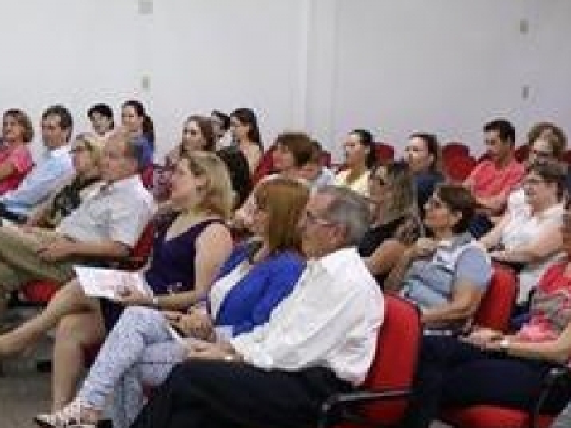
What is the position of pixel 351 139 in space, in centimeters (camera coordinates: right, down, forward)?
(39, -44, 744)

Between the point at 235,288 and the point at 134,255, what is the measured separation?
142 centimetres

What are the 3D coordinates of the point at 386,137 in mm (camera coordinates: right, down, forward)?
(888, -675, 11155)

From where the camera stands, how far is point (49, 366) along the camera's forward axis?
561 cm

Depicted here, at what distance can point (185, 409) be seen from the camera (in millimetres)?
3404

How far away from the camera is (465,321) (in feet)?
14.6

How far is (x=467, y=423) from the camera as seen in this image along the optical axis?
12.8 feet

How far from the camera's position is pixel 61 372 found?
4.55 m

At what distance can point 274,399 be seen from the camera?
3405 mm

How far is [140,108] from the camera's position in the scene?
353 inches

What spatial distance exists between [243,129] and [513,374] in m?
4.59

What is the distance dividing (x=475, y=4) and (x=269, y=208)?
7992mm

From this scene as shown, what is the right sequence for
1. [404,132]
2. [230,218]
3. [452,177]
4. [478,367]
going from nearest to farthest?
[478,367]
[230,218]
[452,177]
[404,132]

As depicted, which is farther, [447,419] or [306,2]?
[306,2]

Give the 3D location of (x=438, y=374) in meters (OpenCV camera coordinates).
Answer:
(0.46, 0.49, 3.84)

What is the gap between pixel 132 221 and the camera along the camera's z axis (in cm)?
535

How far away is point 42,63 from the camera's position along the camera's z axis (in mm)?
9642

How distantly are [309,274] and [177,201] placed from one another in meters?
1.12

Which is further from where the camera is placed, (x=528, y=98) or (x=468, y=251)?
(x=528, y=98)

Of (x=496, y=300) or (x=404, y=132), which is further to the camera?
(x=404, y=132)

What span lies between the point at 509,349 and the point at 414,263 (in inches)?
36.4

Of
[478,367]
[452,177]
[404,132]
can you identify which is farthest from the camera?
[404,132]

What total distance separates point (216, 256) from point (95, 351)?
61 centimetres
